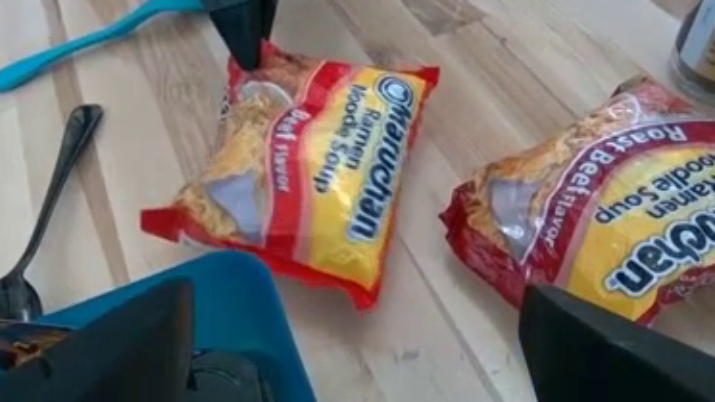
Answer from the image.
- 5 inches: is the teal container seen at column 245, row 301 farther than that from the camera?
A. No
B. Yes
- B
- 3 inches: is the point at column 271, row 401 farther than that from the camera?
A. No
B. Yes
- B
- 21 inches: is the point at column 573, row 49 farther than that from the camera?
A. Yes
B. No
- B
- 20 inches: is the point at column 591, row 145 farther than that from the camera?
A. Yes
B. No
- B
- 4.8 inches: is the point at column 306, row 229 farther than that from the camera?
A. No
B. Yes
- B
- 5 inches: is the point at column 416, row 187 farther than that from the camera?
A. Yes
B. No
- A
